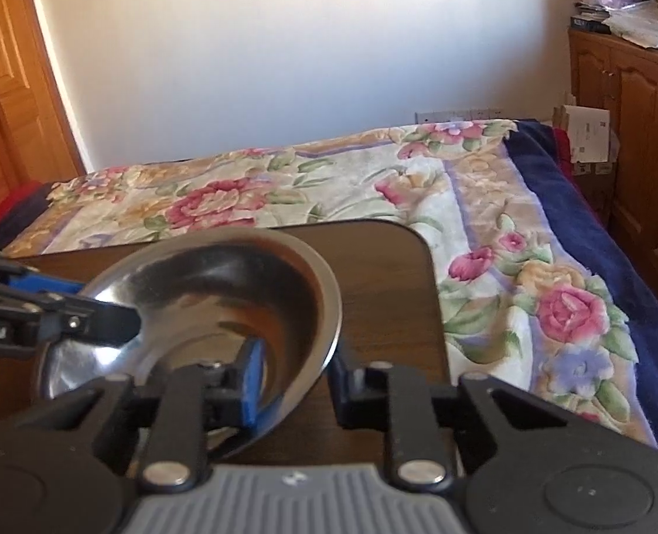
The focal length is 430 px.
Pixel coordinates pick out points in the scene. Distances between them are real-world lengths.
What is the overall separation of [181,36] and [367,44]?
812 mm

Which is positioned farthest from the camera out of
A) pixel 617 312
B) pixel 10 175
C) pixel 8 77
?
pixel 8 77

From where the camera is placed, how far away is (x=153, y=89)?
1.784 metres

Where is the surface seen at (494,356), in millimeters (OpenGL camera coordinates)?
(192, -105, -469)

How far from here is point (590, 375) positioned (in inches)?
16.45

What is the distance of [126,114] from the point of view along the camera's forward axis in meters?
1.866

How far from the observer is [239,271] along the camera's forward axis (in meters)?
0.162

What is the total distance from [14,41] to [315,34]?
1.430m

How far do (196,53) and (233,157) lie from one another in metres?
0.864

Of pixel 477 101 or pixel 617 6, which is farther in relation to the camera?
pixel 477 101

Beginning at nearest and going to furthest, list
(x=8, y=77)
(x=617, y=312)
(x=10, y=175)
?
(x=617, y=312) < (x=10, y=175) < (x=8, y=77)

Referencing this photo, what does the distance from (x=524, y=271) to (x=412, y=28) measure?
4.447 ft

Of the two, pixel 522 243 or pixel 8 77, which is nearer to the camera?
pixel 522 243

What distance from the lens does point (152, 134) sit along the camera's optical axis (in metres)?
1.916

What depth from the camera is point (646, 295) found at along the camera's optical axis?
52.6cm

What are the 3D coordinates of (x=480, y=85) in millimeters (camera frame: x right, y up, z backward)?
(648, 752, -1632)

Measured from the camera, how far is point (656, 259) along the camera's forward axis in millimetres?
1073

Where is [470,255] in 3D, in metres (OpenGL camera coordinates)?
(0.224, 0.016, -0.659)

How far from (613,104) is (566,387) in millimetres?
1320

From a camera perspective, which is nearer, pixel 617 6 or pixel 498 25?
pixel 617 6

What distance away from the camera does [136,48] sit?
1671 millimetres

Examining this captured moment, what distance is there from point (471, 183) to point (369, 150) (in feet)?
1.013

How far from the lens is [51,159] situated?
5.805 feet
